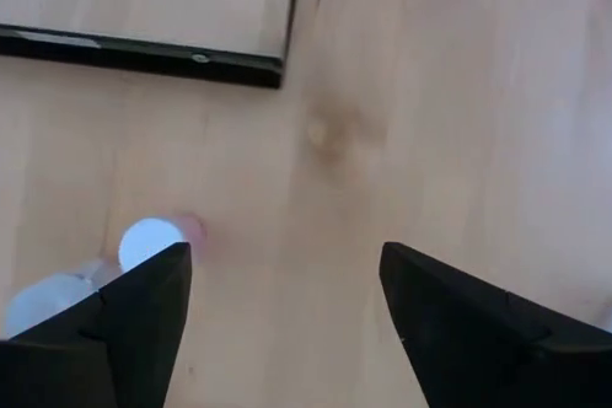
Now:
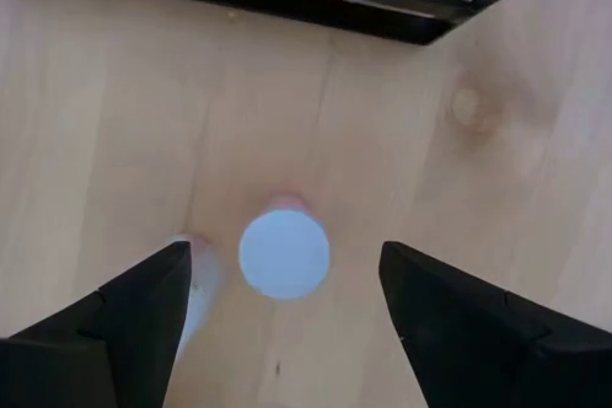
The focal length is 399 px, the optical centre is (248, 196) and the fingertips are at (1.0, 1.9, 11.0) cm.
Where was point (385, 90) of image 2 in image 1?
[254, 124]
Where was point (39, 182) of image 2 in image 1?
out of view
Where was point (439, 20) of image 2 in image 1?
[270, 70]
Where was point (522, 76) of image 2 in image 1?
[356, 106]
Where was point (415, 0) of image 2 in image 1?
[244, 58]
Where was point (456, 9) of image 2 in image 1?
[274, 63]
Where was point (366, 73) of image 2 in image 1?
[238, 112]
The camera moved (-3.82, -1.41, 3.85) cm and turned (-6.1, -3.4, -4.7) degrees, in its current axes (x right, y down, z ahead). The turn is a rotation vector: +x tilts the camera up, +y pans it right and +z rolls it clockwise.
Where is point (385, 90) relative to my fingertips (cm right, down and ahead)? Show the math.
Same point in image 1: (254, 124)
Lens distortion: small
Corrected for the turn = (254, 124) rotated by (6.1, 3.4, 4.7) degrees = (286, 81)
Parallax in x = 286 - 385 = -99 px
Pixels from centre = 286 - 248 = 38 px
Depth = (focal length * move right - pixels from centre * move ahead) / parallax = (399 * (-3.82) - 38 * 3.85) / (-99) = (-1524.18 - 146.3) / (-99) = -1670.48 / (-99) = 16.9 cm
Right of the camera = (x - centre x) * depth / focal length = (385 - 248) * 16.9 / 399 = 5.8 cm
Down from the camera = (y - centre y) * depth / focal length = (90 - 196) * 16.9 / 399 = -4.5 cm
Offset = (right, down, depth) - fingertips = (5.8, -4.5, 16.9) - (1.0, 1.9, 11.0) = (4.8, -6.4, 5.9) cm
Between the fingers? no
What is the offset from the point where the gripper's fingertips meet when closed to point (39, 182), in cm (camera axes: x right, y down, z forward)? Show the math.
Same point in image 1: out of view, so can't triangulate
Estimated depth ≈ 18.6 cm
Right of the camera = (x - centre x) * depth / focal length = (39 - 248) * 18.6 / 399 = -9.7 cm
Down from the camera = (y - centre y) * depth / focal length = (182 - 196) * 18.6 / 399 = -0.7 cm
Offset = (right, down, depth) - fingertips = (-9.7, -0.7, 18.6) - (1.0, 1.9, 11.0) = (-10.7, -2.6, 7.6) cm
Between the fingers? no
